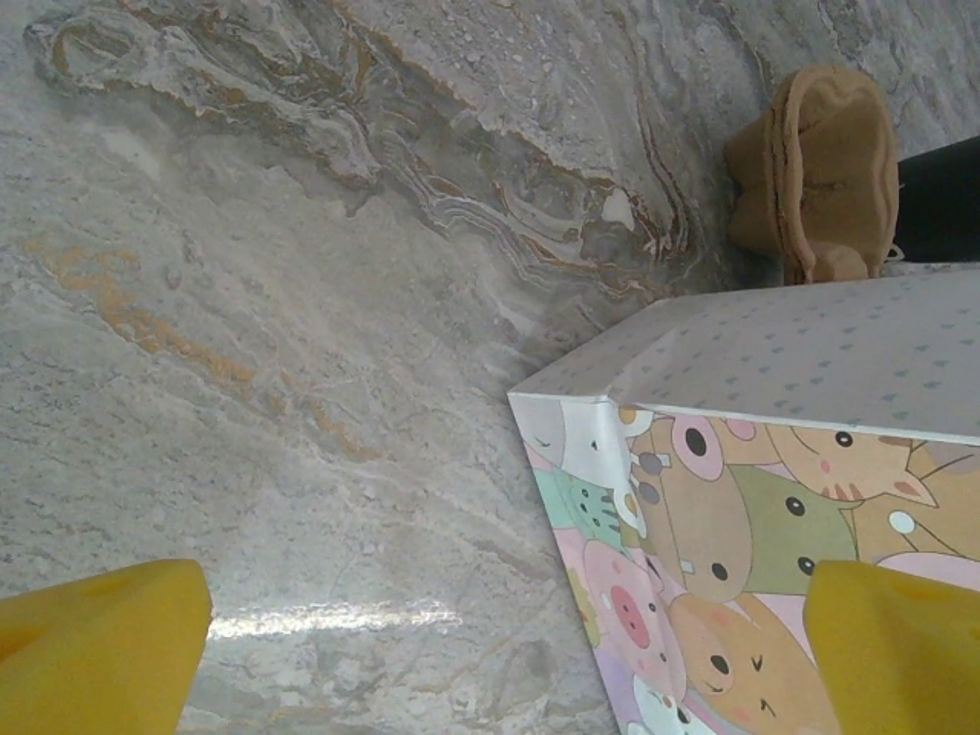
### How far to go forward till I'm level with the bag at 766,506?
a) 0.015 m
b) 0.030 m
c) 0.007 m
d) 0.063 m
d

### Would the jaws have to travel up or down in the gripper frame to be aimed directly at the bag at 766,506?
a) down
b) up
a

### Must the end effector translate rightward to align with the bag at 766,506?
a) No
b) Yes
b

